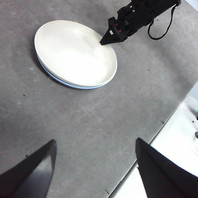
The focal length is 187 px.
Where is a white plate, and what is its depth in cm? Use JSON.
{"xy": [73, 53], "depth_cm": 47.4}
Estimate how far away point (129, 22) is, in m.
0.454
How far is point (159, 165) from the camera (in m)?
0.085
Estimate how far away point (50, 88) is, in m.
0.410
